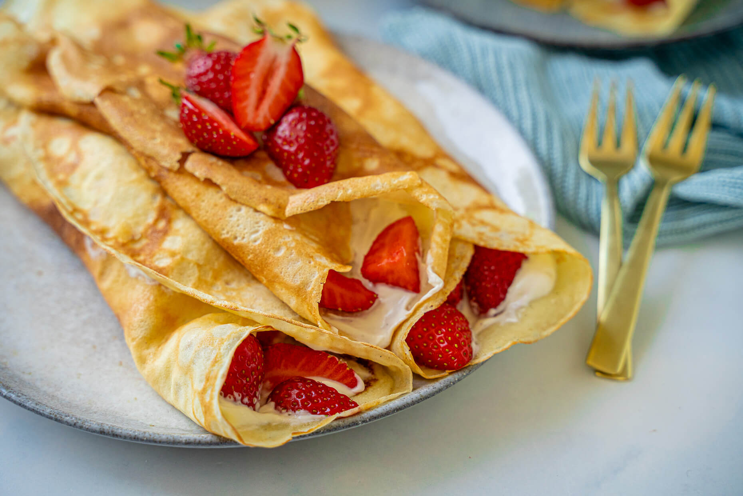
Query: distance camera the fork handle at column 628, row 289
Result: 331 millimetres
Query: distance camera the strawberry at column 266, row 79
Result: 323 millimetres
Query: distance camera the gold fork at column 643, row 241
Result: 347 millimetres
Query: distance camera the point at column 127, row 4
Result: 383 millimetres
